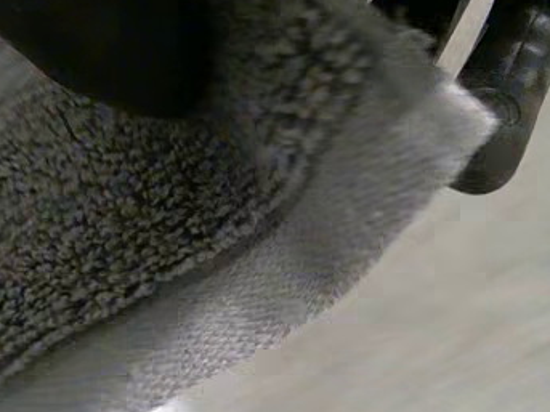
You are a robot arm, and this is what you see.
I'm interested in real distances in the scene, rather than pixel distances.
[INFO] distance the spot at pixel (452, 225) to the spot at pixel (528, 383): 0.16 meters
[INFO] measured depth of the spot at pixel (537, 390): 0.56 meters
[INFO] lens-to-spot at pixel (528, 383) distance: 0.56 meters
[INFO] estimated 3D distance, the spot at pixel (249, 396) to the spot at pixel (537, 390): 0.27 meters
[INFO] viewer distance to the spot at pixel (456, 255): 0.56 meters
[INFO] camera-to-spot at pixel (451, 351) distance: 0.57 meters
